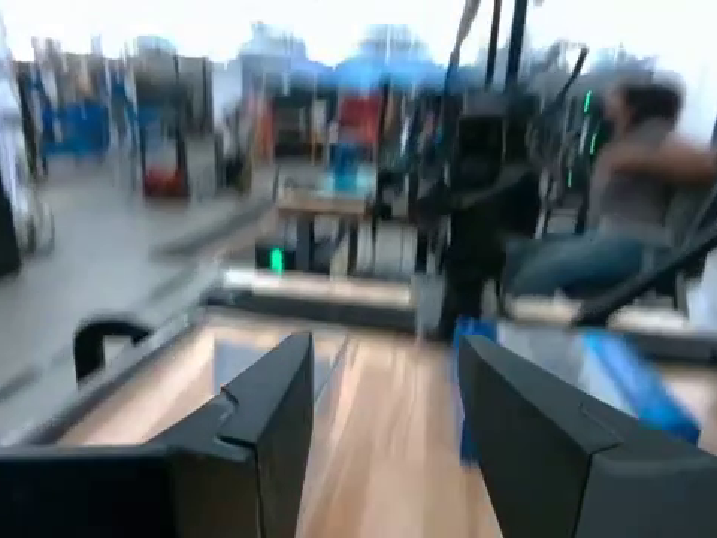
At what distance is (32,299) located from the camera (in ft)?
8.437

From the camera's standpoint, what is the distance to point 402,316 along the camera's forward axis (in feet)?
2.189

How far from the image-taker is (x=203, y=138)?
4.352 meters

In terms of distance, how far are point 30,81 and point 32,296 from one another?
2045 mm

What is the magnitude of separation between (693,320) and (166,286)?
8.735 feet

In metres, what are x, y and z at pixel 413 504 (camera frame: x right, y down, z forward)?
(0.041, 0.178, 0.363)

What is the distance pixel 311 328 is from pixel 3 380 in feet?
6.011

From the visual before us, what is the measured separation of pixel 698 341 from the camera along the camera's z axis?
62.2 cm

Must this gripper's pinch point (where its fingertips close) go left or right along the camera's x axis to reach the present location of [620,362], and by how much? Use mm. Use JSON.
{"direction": "right", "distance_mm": 241}

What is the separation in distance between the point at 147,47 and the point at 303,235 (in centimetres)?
333.8

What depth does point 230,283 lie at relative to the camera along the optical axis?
0.738m

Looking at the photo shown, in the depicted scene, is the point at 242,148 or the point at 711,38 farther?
the point at 242,148

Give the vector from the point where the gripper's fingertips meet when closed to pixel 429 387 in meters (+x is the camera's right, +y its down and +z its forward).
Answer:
(0.067, 0.108, 0.411)

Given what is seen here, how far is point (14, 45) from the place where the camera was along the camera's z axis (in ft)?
11.526

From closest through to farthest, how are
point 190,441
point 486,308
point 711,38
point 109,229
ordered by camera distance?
point 190,441 < point 486,308 < point 711,38 < point 109,229

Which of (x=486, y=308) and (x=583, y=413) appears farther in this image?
(x=486, y=308)

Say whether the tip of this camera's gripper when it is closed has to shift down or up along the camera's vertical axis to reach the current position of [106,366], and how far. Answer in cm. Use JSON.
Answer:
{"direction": "down", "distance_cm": 7.8}

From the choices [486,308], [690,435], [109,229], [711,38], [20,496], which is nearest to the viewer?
[20,496]

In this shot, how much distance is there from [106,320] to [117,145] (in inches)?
173.84

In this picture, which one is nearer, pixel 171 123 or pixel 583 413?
pixel 583 413

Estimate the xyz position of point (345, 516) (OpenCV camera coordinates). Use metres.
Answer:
(-0.009, 0.180, 0.350)

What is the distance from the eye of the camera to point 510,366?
86mm

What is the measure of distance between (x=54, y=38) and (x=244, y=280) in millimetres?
4419

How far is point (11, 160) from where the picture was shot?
345.0cm

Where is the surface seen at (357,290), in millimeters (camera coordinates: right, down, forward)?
(-1, 34, 749)

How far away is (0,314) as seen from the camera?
2384 mm

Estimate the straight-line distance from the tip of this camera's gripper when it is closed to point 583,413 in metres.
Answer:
0.047
